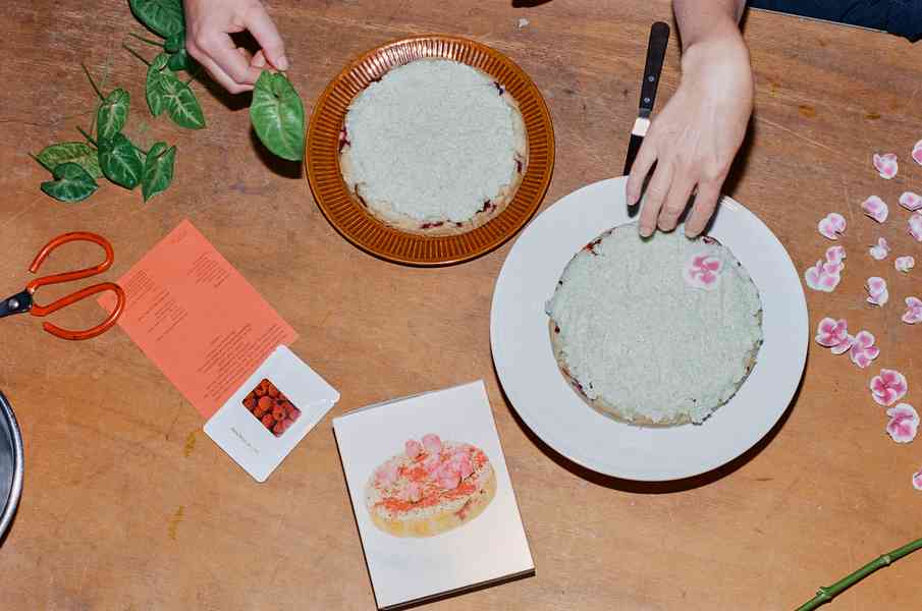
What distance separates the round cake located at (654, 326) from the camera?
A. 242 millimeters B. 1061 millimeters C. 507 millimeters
B.
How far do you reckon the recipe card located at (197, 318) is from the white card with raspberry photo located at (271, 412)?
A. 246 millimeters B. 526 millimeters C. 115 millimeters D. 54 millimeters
C.
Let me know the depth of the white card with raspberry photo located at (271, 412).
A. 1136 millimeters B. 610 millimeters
A.
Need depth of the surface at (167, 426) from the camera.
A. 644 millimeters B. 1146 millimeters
B.
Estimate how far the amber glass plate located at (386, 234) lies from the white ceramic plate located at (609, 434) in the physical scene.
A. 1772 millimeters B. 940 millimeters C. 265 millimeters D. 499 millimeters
C.
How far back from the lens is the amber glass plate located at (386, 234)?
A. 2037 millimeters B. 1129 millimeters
B.
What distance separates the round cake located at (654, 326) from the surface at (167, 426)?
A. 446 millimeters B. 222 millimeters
A.
